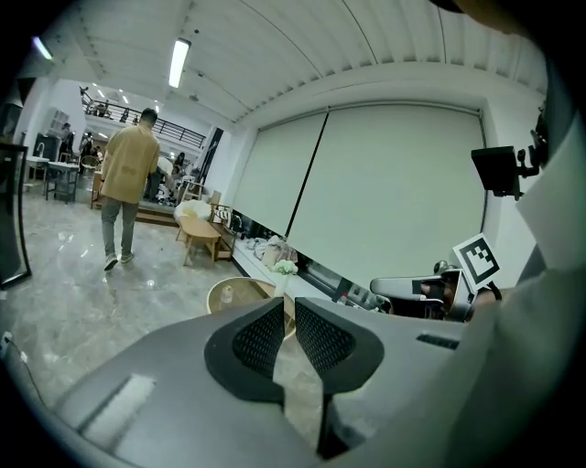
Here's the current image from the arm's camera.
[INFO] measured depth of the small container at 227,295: 74cm
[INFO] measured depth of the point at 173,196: 319cm
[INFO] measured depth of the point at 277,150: 207cm
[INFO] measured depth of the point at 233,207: 282cm
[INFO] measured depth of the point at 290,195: 176cm
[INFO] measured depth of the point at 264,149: 235cm
